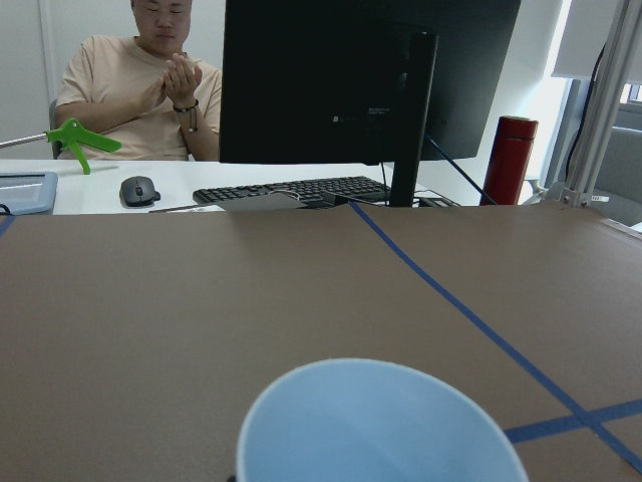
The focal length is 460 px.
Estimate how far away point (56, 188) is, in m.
0.850
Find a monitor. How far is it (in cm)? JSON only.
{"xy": [361, 81], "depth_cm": 70.7}
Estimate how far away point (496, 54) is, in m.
0.821
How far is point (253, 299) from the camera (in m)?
0.385
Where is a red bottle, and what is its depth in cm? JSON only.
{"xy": [509, 162], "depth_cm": 78.0}
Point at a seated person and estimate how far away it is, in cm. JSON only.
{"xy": [141, 90], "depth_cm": 136.0}
